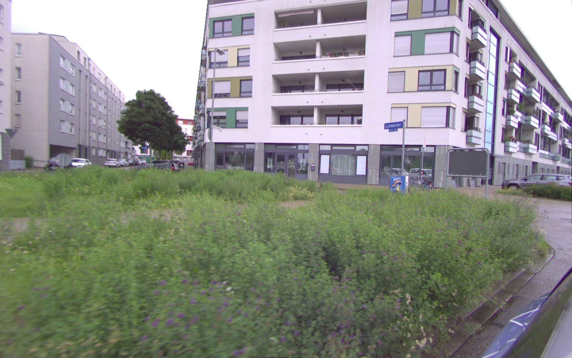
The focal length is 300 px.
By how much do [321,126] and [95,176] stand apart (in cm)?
1861

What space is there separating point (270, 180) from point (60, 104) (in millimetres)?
41424

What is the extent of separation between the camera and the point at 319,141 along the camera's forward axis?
25.8 metres

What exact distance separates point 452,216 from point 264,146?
76.4 ft

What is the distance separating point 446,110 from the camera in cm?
2313

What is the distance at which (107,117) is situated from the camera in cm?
6277

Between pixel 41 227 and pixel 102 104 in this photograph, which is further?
pixel 102 104

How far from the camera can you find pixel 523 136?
38.2 m

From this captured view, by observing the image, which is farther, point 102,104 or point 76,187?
point 102,104

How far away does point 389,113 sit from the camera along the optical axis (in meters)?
24.2

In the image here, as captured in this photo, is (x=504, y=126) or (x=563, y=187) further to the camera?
(x=504, y=126)

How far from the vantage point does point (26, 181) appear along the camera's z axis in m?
11.3

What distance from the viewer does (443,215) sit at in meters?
4.66

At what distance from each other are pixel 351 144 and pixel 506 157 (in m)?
20.8

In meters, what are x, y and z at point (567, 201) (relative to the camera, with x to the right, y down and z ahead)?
(16.29, 1.42, 16.87)

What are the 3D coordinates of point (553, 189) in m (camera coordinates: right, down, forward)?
(17.01, 0.84, 18.50)

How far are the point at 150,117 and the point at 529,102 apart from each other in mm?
50089

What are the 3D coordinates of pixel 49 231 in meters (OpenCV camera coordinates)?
(-2.77, 0.64, 3.52)

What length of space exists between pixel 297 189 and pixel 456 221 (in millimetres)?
8307

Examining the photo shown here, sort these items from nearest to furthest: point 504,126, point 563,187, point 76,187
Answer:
point 76,187, point 563,187, point 504,126

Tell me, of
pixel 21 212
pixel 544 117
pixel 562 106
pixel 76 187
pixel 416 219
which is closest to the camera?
pixel 416 219

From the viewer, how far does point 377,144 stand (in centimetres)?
2453

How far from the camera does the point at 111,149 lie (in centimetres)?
6673
